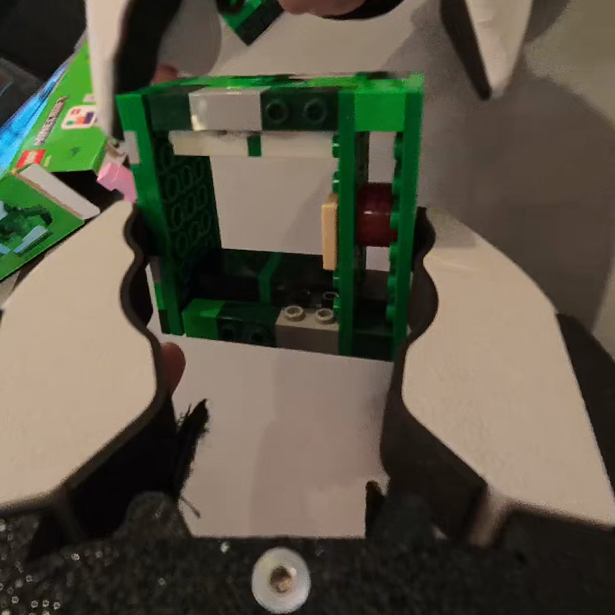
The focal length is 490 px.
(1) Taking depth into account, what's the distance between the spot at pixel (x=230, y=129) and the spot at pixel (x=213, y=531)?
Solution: 14.3 cm.
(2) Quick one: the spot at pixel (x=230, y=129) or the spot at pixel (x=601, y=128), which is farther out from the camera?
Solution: The spot at pixel (x=601, y=128).
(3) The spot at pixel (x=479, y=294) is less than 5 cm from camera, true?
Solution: No.
